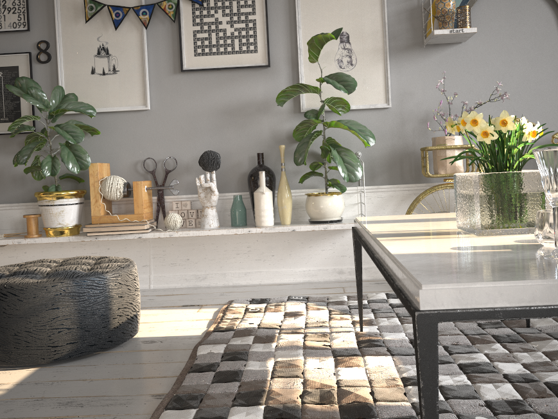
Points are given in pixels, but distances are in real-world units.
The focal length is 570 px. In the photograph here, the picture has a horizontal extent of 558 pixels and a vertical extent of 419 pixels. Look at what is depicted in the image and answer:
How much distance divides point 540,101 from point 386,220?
1990 millimetres

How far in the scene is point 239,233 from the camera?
341 cm

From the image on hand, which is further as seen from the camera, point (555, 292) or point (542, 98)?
point (542, 98)

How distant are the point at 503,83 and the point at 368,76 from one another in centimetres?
86

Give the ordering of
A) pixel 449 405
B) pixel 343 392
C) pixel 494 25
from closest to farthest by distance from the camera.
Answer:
pixel 449 405
pixel 343 392
pixel 494 25

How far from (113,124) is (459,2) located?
236 centimetres

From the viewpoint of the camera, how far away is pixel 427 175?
337cm

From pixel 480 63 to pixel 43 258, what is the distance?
10.2ft

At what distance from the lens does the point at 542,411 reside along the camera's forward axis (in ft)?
5.21

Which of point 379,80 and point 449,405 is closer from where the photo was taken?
point 449,405

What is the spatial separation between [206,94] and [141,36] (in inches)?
22.0

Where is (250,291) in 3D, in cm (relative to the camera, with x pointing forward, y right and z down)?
(349, -17, 50)

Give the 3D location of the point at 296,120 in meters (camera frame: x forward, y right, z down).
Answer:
(3.64, 0.11, -0.58)

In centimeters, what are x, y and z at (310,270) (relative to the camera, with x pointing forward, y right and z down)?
(369, 20, 39)

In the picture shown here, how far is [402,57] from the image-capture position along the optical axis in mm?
3580

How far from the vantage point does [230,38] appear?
11.8 ft

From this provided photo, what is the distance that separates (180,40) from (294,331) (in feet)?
6.86

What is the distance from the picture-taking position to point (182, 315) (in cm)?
298

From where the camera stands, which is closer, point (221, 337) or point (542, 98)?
point (221, 337)

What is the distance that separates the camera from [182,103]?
12.1ft

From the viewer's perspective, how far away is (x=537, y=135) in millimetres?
1574

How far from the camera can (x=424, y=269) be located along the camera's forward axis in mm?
1114

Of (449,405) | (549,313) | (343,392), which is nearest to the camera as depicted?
(549,313)
